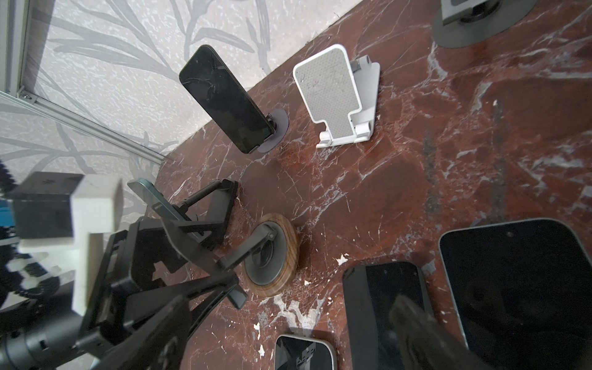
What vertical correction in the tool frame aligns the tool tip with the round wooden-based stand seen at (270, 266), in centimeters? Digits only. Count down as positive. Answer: +9.7
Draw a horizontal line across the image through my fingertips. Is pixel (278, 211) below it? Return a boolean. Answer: false
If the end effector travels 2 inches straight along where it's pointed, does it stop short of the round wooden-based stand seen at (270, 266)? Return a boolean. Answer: true
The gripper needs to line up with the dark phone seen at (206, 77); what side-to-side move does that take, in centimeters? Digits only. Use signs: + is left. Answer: +11.3
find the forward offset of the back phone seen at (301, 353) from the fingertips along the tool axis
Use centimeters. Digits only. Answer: 5.3
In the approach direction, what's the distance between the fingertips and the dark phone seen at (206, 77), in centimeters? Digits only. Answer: 27.2
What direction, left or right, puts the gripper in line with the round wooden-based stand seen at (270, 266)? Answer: left
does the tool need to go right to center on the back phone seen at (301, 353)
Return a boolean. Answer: true
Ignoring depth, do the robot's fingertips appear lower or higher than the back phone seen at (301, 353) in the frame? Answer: higher
